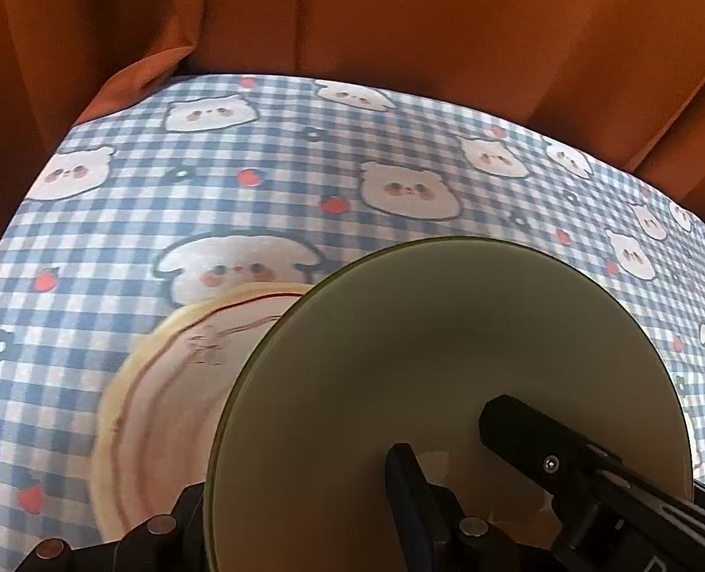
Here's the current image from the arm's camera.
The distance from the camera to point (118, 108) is 14.1 inches.
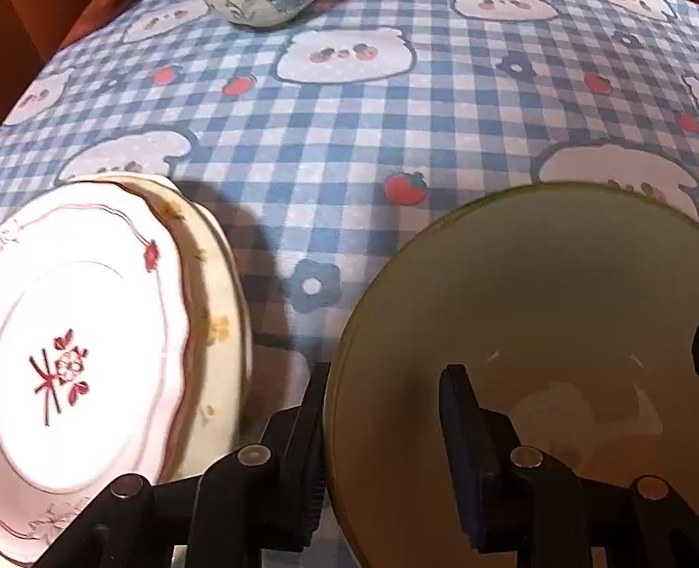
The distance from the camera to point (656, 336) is 4.2 inches.
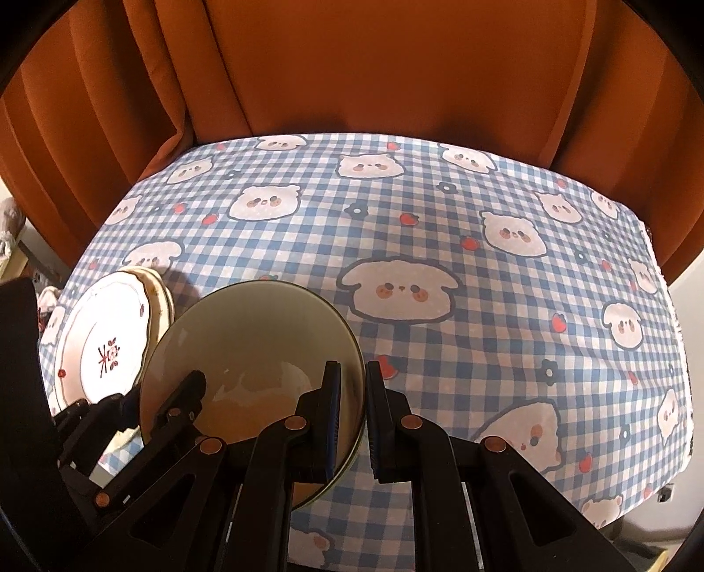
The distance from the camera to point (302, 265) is 10.9 inches.
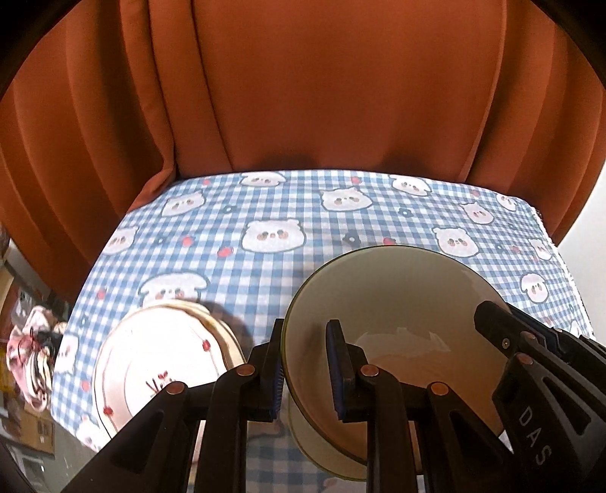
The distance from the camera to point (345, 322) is 5.1 inches.
